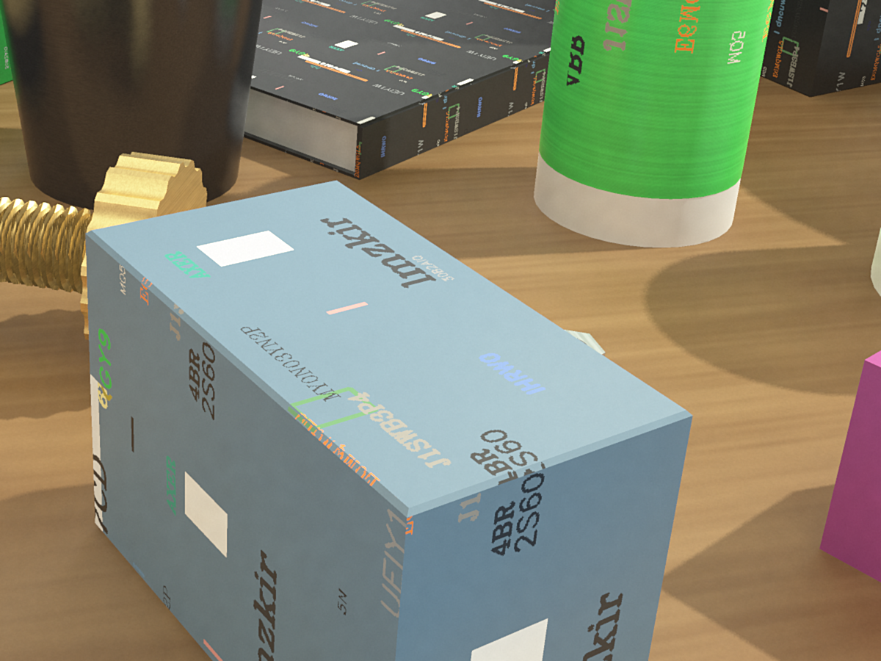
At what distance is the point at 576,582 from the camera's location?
0.232 meters

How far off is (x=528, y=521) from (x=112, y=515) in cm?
10.5

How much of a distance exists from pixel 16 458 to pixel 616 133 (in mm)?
189

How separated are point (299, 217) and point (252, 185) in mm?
175

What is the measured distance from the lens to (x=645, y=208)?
43.1 centimetres

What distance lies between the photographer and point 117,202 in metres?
0.330

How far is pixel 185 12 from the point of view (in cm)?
40.1

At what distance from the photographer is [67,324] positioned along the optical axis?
0.370 metres

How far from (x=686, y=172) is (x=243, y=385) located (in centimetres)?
22.3

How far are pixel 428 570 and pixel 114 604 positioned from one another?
92mm

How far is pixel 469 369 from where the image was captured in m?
0.237

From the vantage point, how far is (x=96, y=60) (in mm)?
403

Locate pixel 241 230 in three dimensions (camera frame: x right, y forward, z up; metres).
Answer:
(-0.036, 0.275, 0.018)

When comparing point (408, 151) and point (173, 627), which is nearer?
point (173, 627)

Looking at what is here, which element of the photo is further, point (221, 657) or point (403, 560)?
point (221, 657)

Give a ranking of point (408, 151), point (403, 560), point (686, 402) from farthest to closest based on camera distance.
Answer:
point (408, 151), point (686, 402), point (403, 560)

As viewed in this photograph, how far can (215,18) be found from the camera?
0.408 meters

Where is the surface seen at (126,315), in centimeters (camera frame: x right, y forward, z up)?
(-5.4, 26.4, 0.3)

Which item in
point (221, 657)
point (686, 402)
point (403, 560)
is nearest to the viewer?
point (403, 560)

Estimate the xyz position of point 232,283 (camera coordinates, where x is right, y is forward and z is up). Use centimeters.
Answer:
(-3.5, 25.6, 0.8)

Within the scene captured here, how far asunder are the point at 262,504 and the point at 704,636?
0.312 ft

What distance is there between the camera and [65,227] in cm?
34.7
